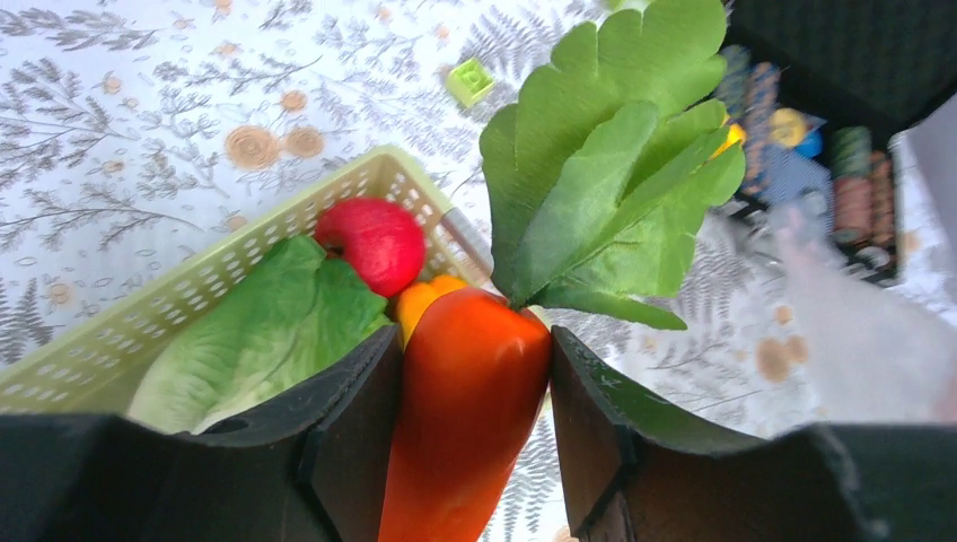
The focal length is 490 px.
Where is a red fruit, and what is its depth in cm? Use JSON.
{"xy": [367, 230], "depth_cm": 31.4}
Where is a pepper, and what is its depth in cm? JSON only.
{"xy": [413, 299], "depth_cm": 33.2}
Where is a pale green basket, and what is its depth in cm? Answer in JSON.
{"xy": [81, 375], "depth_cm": 27.4}
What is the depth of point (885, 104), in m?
0.600
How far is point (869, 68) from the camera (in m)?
0.577
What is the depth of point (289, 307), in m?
0.262
